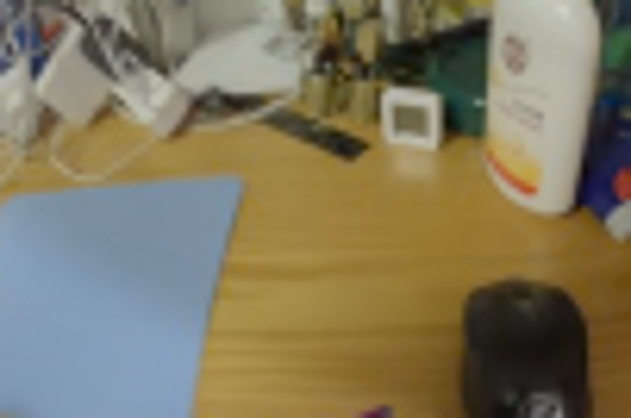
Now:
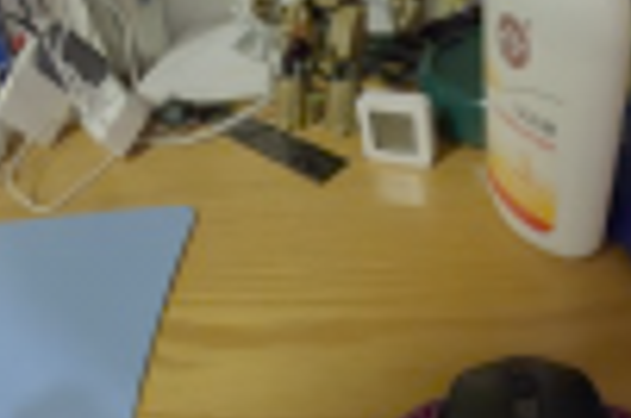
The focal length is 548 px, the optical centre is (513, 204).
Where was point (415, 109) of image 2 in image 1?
[429, 103]
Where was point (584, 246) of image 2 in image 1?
[560, 206]
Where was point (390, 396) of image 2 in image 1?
[418, 309]
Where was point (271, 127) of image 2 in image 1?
[302, 116]
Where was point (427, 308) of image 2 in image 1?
[443, 250]
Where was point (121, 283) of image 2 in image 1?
[181, 236]
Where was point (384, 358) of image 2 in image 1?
[412, 284]
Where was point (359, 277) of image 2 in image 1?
[388, 228]
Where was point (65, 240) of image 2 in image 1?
[118, 204]
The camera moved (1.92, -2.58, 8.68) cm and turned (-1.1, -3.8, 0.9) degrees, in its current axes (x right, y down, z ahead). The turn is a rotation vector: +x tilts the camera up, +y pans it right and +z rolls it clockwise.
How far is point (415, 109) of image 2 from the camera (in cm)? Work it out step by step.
In image 1: (429, 103)
Lens distortion: small
With the camera's turn undone = (429, 103) rotated by (1.1, 3.8, -0.9) degrees = (464, 94)
Shift in x = 464 − 415 = 49 px
Pixels from centre = 464 − 513 = -49 px
Depth = (focal length × move right − pixels from centre × move ahead) ÷ shift = (548 × 1.92 − (-49) × 8.68) ÷ 49 = (1052.16 − (-425.32)) ÷ 49 = 1477.48 ÷ 49 = 30.2 cm
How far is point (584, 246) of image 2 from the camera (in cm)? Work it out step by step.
In image 1: (560, 206)
Lens distortion: small
With the camera's turn undone = (560, 206) rotated by (1.1, 3.8, -0.9) degrees = (597, 194)
Shift in y = 194 − 246 = -52 px
Pixels from centre = 194 − 204 = -10 px
Depth = (focal length × move down − pixels from centre × move ahead) ÷ shift = (548 × (-2.58) − (-10) × 8.68) ÷ (-52) = (-1413.84 − (-86.8)) ÷ (-52) = -1327.04 ÷ (-52) = 25.5 cm
